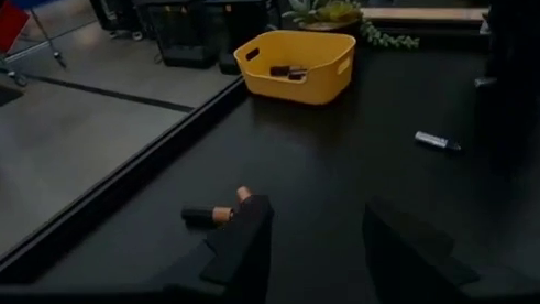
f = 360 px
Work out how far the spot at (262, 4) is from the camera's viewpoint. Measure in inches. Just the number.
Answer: 85.7
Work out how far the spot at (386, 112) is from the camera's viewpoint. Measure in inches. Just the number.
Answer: 16.5
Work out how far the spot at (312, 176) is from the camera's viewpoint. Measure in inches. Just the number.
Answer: 13.9
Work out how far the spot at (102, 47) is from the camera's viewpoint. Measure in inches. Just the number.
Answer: 141.5
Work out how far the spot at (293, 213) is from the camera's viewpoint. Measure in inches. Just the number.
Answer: 12.6
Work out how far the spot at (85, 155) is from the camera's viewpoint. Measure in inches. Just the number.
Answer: 81.5
